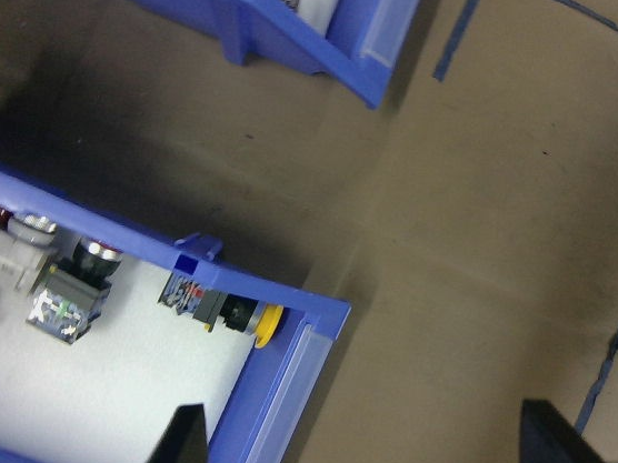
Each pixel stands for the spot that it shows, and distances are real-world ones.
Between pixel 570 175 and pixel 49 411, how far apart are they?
0.438m

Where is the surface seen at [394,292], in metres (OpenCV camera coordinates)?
(0.068, 0.049, 0.411)

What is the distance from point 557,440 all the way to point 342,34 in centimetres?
29.9

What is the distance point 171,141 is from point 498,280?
0.924ft

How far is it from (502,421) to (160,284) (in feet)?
0.984

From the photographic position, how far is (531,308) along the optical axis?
1.386 ft

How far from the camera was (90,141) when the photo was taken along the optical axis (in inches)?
15.07

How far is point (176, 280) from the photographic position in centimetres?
33.5

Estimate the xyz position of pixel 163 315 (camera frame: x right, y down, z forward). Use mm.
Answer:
(-105, 61, 378)

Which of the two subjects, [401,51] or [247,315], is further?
[401,51]

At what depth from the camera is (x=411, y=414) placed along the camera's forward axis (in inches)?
16.51

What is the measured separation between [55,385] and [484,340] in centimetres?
32.8

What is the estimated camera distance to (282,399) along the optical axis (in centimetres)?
34.1

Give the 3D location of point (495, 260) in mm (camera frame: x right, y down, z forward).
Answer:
(153, 24, 417)

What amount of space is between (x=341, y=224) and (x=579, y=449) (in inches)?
11.65

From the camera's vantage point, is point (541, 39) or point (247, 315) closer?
point (247, 315)

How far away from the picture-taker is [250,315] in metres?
0.343

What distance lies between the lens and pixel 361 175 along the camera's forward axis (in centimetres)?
40.2

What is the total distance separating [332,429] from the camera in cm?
41.4

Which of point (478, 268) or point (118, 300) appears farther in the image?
point (478, 268)

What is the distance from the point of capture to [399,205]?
16.02 inches
